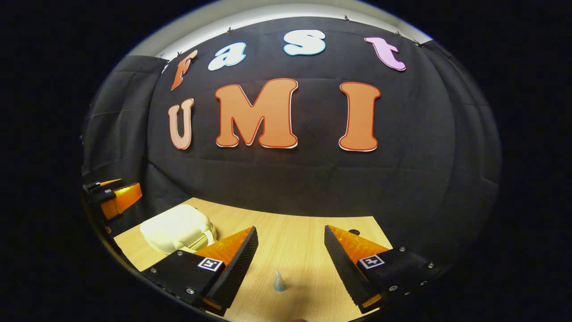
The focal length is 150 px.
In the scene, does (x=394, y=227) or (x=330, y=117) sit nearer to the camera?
(x=330, y=117)

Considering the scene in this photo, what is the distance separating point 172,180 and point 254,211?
25.28 inches

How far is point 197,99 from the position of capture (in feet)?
1.806

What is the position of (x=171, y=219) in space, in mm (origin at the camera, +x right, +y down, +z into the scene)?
(-405, 215, 346)

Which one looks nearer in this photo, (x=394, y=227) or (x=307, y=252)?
(x=307, y=252)

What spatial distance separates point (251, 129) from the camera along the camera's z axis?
552mm

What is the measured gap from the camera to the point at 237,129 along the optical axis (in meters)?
0.565

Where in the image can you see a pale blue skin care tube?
(279, 281)

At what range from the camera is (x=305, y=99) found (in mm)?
481

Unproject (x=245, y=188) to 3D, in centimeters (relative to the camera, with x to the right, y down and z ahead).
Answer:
(-19.9, 12.7, 66.4)

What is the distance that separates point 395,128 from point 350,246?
58.4cm

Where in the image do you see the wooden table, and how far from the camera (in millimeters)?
(295,236), 508 millimeters

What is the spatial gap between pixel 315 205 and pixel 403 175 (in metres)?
0.447

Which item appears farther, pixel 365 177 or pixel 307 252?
pixel 365 177

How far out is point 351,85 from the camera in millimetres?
430

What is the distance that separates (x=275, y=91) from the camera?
19.09 inches

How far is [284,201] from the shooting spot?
2.124 feet

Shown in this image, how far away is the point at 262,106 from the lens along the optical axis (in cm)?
51.3

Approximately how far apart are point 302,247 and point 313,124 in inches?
20.34
